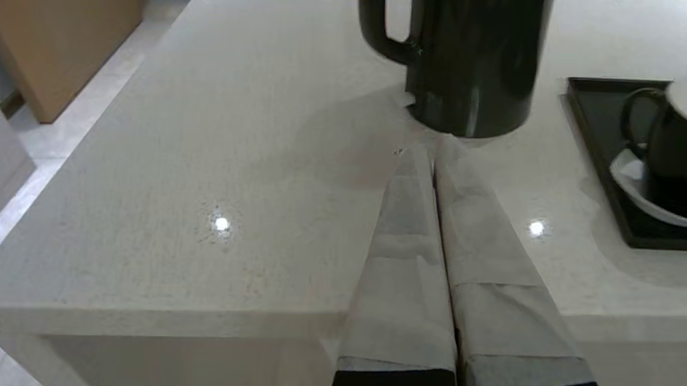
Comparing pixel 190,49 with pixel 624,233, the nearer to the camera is pixel 624,233.
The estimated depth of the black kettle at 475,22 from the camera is 40 cm.
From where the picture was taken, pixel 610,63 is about 57 cm away.
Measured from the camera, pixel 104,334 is 37 cm away.
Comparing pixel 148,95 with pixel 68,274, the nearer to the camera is pixel 68,274.
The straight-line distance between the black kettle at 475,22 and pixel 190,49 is 37 cm.
